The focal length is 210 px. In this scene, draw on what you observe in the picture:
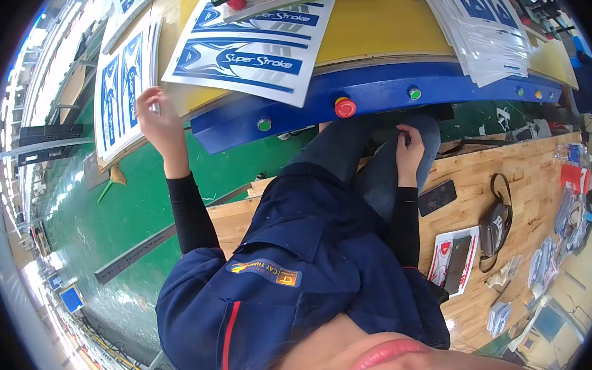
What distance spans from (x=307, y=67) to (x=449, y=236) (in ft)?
2.39

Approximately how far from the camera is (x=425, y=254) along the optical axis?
61.5cm

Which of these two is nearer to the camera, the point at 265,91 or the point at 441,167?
the point at 265,91

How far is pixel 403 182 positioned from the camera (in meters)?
0.43

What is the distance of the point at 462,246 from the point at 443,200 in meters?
0.22

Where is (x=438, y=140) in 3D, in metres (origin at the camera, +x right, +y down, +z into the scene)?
(0.406, -0.130, 0.478)

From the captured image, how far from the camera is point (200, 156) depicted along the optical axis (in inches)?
55.98

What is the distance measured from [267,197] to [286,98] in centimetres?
23.7

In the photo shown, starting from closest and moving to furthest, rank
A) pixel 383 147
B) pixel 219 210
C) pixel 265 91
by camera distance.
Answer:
1. pixel 265 91
2. pixel 383 147
3. pixel 219 210

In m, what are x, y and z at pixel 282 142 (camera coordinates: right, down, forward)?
(-0.091, -0.279, 1.345)

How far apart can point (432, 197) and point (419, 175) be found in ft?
0.62

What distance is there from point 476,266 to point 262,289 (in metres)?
0.94

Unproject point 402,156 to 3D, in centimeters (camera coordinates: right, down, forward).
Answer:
(23.9, -6.6, 41.8)

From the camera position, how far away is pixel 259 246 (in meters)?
0.25

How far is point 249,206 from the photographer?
656 millimetres

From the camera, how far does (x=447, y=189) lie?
0.55 meters

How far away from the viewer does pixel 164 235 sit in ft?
1.64

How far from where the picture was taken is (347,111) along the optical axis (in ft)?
1.16

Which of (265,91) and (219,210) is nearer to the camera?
(265,91)

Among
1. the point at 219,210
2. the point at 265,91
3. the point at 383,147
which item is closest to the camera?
the point at 265,91

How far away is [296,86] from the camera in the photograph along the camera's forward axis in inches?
12.40

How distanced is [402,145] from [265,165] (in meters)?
1.06
